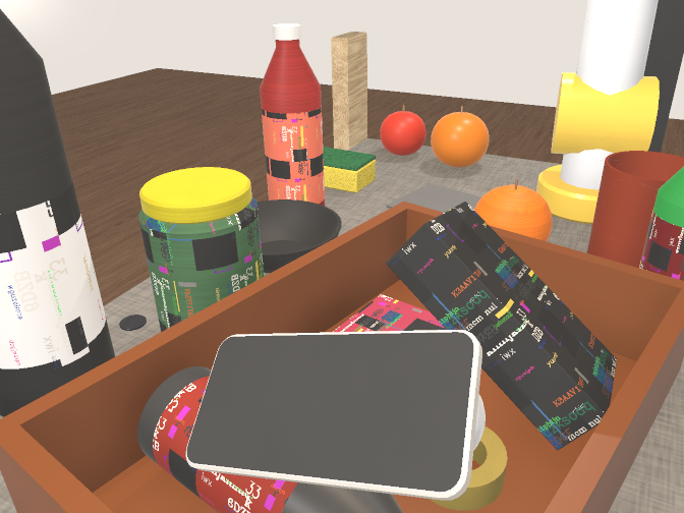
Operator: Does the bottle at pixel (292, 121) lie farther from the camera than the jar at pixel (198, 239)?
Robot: yes
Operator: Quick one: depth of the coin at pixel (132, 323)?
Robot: 52.8 centimetres
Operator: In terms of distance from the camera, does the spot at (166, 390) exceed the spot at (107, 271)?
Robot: no
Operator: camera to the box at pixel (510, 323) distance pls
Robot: 35.6 centimetres
